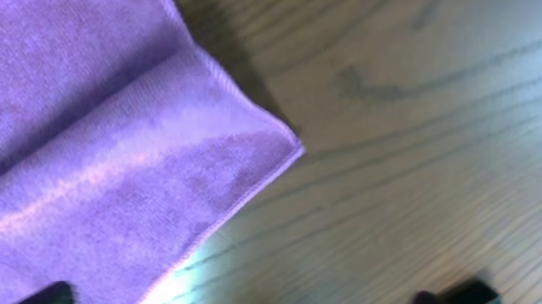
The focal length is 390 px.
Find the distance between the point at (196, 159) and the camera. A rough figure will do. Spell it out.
Nine inches.
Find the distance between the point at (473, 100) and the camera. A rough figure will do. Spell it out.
Ten inches.
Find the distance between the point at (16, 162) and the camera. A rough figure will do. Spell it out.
Eight inches.
